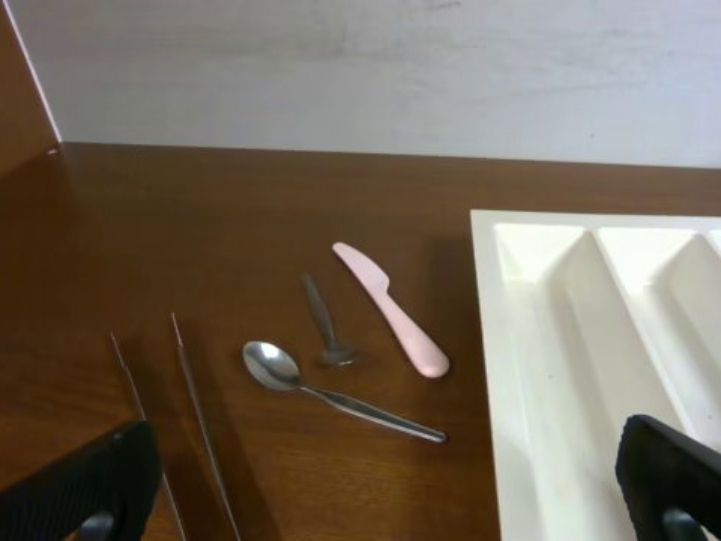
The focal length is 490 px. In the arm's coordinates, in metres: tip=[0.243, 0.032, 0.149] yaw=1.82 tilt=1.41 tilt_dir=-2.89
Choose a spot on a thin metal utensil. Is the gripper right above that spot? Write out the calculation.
Thin metal utensil: pixel (131, 385)
Spot straight below the gripper: below the picture
Gap right in the picture ≈ -0.172 m
Gap up in the picture ≈ 0.156 m
Picture right, in the arm's axes = (cos(yaw), sin(yaw)) = (cos(1.82), sin(1.82)) = (-0.247, 0.969)
Picture up, in the arm's axes = (-sin(yaw), cos(yaw)) = (-0.969, -0.247)
Move = gap right × picture right + gap up × picture up = -0.172 × (-0.247, 0.969) + 0.156 × (-0.969, -0.247) = (-0.109, -0.205) m
Goal = tip + move = (0.243, 0.032) + (-0.109, -0.205) = (0.134, -0.173) m
Length of the move = √((-0.109)² + (-0.205)²) = 0.232 m
Lined up (within 0.02 m)? 0.232 ≥ 0.02, so no
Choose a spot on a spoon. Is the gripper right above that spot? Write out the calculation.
Spoon: pixel (272, 367)
Spot straight below the gripper: below the picture
Gap right in the picture ≈ -0.081 m
Gap up in the picture ≈ 0.171 m
Picture right, in the arm's axes = (cos(yaw), sin(yaw)) = (cos(1.82), sin(1.82)) = (-0.247, 0.969)
Picture up, in the arm's axes = (-sin(yaw), cos(yaw)) = (-0.969, -0.247)
Move = gap right × picture right + gap up × picture up = -0.081 × (-0.247, 0.969) + 0.171 × (-0.969, -0.247) = (-0.146, -0.121) m
Goal = tip + move = (0.243, 0.032) + (-0.146, -0.121) = (0.097, -0.089) m
Length of the move = √((-0.146)² + (-0.121)²) = 0.190 m
Lined up (within 0.02 m)? 0.190 ≥ 0.02, so no
